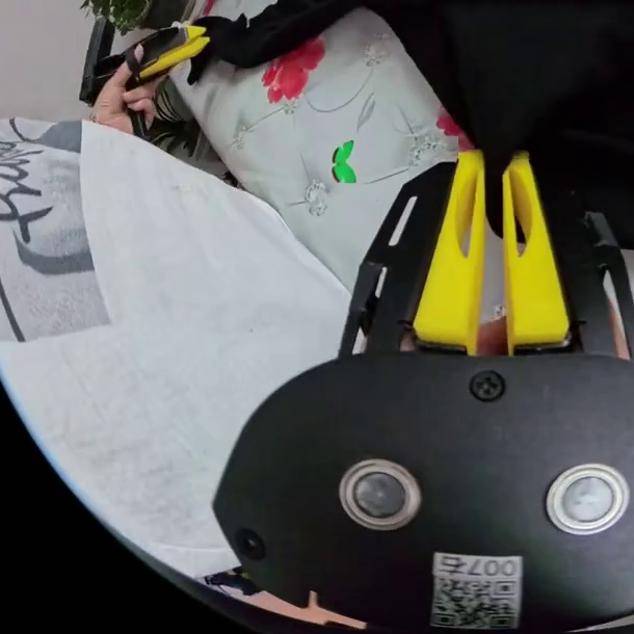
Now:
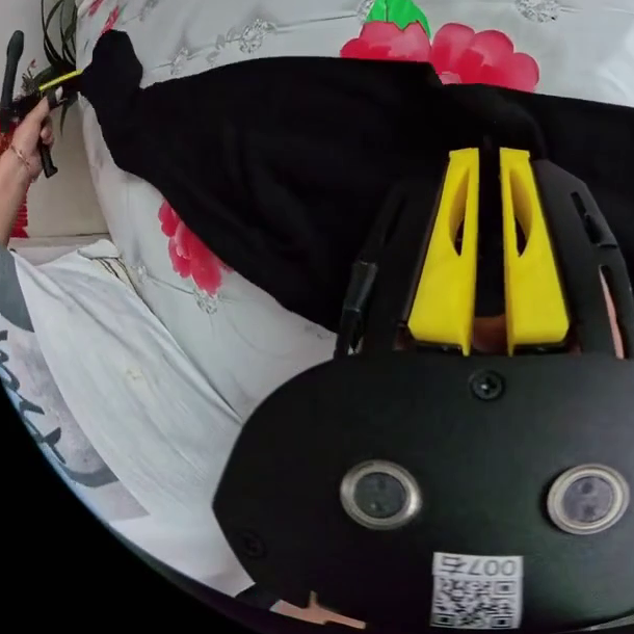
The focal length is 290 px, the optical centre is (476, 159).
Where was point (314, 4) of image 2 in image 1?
out of view
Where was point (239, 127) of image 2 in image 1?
out of view
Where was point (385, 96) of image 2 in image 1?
out of view
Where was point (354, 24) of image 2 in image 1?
out of view
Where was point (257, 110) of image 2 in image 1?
out of view
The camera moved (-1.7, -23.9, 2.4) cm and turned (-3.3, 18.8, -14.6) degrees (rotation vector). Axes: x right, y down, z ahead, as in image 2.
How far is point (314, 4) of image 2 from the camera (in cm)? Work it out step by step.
Match in image 1: out of view, so can't triangulate
Depth by eye ≈ 18.7 cm
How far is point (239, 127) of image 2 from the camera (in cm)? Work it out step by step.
Match in image 1: out of view, so can't triangulate
Depth by eye ≈ 16.1 cm
